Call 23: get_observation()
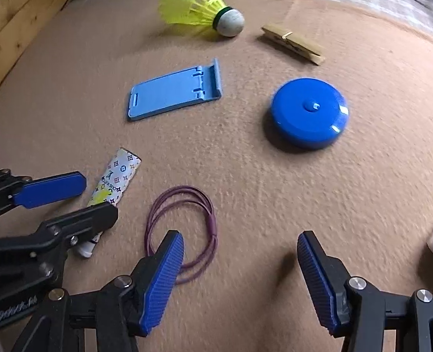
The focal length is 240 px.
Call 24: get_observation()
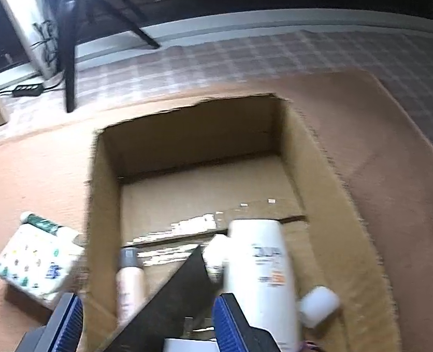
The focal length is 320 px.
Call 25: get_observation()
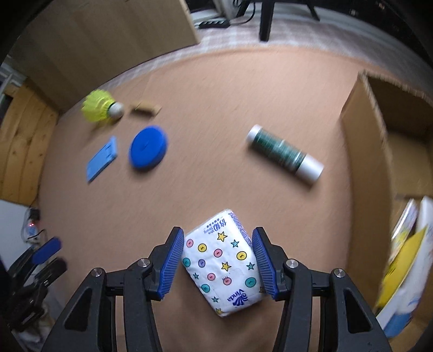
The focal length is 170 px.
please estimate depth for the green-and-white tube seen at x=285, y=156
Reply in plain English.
I'd estimate 0.13 m.
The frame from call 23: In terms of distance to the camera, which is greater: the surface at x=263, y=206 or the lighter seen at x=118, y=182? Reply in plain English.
The lighter seen at x=118, y=182 is further.
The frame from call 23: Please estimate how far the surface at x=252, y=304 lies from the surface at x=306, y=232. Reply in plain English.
It comes to 0.05 m.
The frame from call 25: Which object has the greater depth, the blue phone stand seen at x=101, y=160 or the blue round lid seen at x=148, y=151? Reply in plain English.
Looks like the blue phone stand.
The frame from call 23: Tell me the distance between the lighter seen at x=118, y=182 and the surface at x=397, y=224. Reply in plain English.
0.19 m
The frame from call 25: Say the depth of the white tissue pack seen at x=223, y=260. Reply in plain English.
Roughly 0.11 m from the viewpoint.
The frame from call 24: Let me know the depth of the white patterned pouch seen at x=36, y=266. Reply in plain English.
The camera is 0.21 m from the white patterned pouch seen at x=36, y=266.
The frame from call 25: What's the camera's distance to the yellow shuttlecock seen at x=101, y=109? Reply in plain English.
That's 0.20 m.
